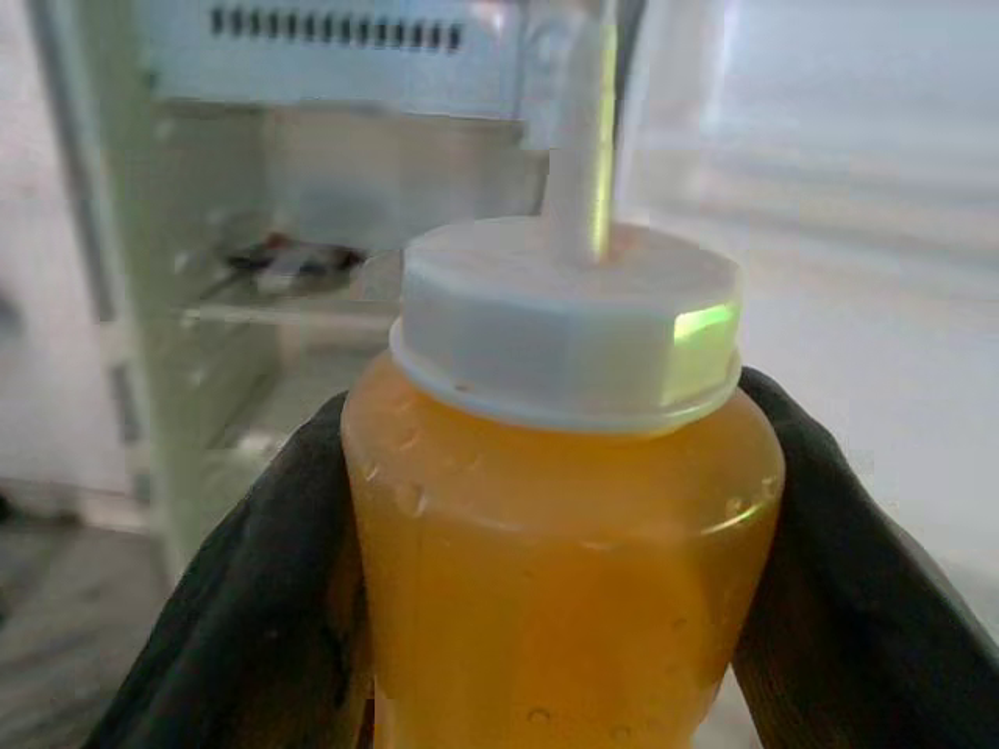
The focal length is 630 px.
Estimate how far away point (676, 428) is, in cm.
6.2
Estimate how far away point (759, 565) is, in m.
0.064
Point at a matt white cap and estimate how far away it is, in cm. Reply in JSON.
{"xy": [519, 334], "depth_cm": 5.5}
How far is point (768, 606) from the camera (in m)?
0.067
